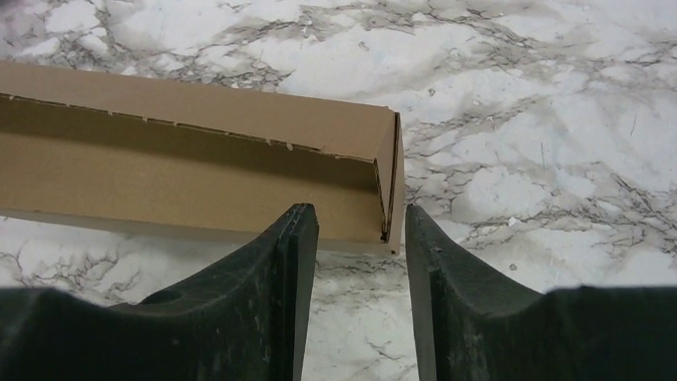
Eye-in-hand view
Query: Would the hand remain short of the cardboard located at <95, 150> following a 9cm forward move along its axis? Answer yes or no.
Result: No.
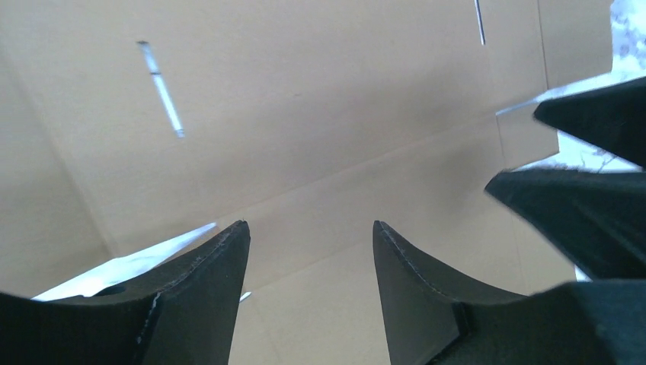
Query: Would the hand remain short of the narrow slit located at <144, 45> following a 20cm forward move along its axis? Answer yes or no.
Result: No.
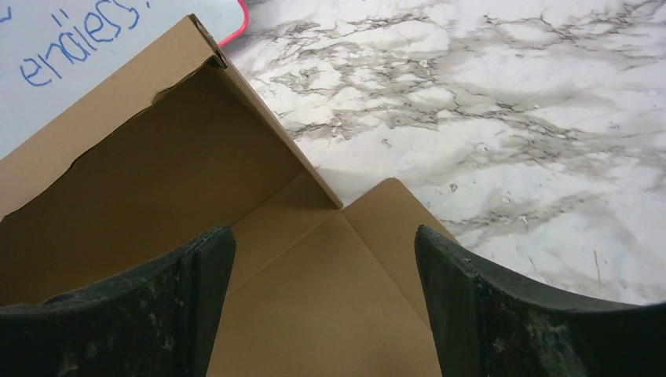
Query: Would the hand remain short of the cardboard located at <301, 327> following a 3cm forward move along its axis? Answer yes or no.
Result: No.
